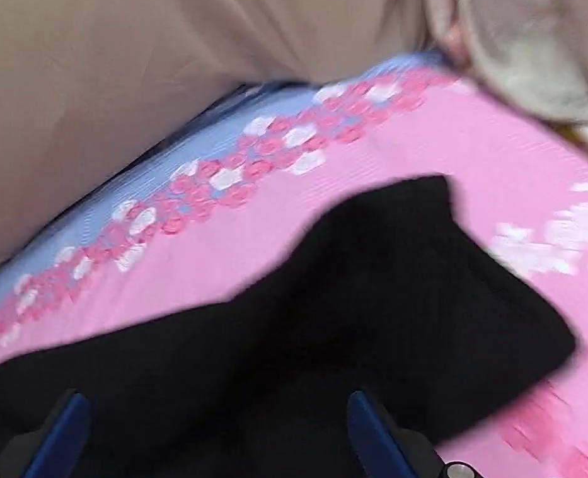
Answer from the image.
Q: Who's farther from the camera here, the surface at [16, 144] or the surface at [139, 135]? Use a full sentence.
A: Of the surface at [16, 144] and the surface at [139, 135], the one farther from the camera is the surface at [139, 135].
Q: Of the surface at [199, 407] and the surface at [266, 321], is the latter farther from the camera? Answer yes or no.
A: yes
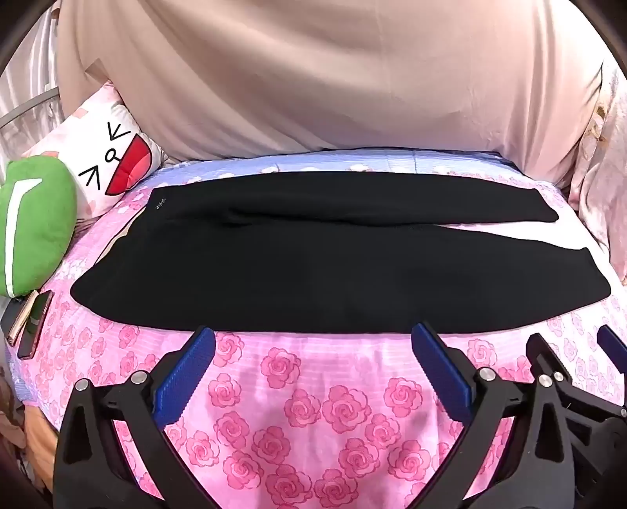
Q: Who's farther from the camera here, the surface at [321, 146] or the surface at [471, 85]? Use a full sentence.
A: Of the surface at [321, 146] and the surface at [471, 85], the one farther from the camera is the surface at [321, 146].
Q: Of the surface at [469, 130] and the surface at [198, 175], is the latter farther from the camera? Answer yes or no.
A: yes
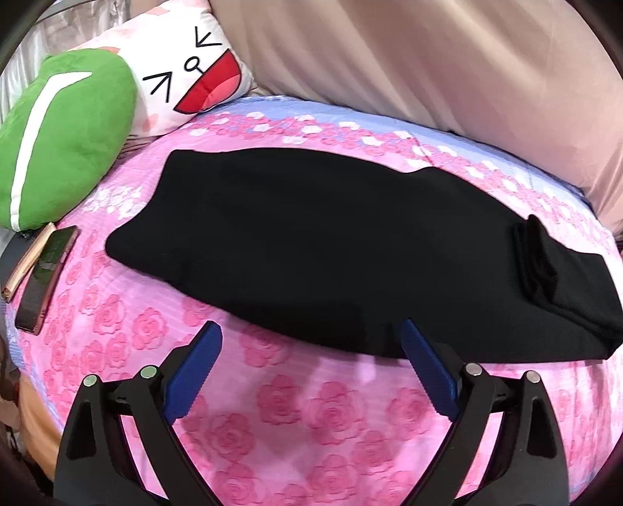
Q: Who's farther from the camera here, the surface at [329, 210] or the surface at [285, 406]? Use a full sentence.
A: Of the surface at [329, 210] and the surface at [285, 406], the one farther from the camera is the surface at [329, 210].
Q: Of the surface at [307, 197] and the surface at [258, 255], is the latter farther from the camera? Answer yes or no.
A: no
